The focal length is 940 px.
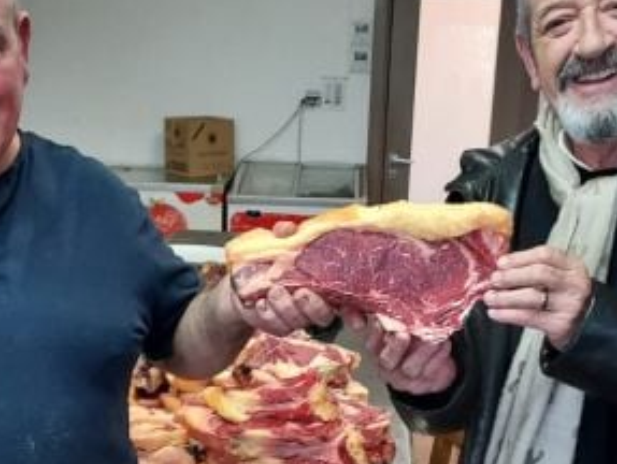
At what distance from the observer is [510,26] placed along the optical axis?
19.1 feet

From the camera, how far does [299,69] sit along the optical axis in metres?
5.96

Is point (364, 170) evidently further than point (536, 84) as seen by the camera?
Yes

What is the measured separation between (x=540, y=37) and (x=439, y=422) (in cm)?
62

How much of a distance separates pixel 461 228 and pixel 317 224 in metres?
0.21

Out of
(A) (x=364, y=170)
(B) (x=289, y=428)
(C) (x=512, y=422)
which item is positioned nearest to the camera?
(C) (x=512, y=422)

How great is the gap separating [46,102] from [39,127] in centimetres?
17

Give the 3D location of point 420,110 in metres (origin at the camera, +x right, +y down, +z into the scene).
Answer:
(0.69, -0.74, 5.98)

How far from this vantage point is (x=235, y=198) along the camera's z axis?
546 centimetres

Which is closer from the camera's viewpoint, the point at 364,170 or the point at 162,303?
the point at 162,303

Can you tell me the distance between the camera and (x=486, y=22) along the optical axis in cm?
587

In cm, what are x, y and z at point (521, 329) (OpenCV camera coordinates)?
(35, 16, 153)

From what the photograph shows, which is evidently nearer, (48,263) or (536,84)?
(48,263)

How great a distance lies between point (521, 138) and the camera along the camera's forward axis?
65.1 inches

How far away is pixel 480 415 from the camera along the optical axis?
60.2 inches

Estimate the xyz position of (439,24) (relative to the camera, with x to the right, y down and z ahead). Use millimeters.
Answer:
(788, -1244, 5890)

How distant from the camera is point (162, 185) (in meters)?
5.56

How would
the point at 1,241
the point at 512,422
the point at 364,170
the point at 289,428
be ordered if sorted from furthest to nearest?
the point at 364,170 → the point at 289,428 → the point at 512,422 → the point at 1,241

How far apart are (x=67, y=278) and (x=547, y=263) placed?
64 cm

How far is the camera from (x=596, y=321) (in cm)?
121

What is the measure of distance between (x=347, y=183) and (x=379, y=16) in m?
1.02

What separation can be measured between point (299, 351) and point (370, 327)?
0.81 m

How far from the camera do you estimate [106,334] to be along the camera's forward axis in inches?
50.4
